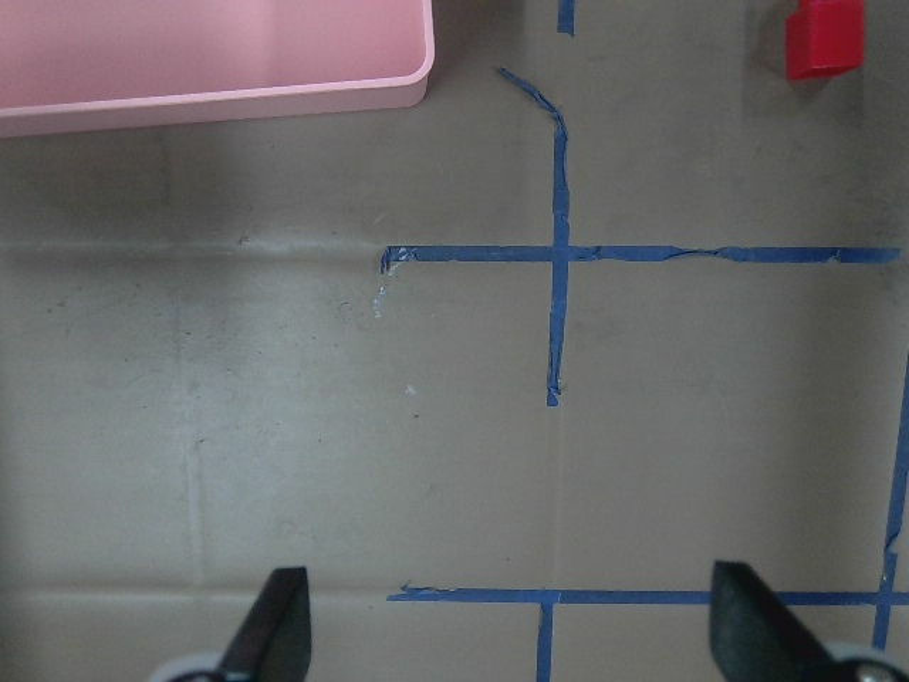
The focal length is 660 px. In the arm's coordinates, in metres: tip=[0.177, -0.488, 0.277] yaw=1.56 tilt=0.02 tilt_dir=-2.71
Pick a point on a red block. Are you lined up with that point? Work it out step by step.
Red block: at (825, 34)
Going straight down, the gripper lands at: (480, 387)
Error right in the picture ≈ 0.202 m
Error up in the picture ≈ 0.209 m
Picture right, in the arm's axes = (cos(yaw), sin(yaw)) = (cos(1.56), sin(1.56)) = (0.011, 1.000)
Picture up, in the arm's axes = (-sin(yaw), cos(yaw)) = (-1.000, 0.011)
Move = error right · picture right + error up · picture up = 0.202 · (0.011, 1.000) + 0.209 · (-1.000, 0.011) = (-0.207, 0.204) m
Goal = tip + move = (0.177, -0.488) + (-0.207, 0.204) = (-0.030, -0.284) m
Length of the move = √((-0.207)² + 0.204²) = 0.291 m
Lined up (within 0.02 m)? 0.291 ≥ 0.02, so no
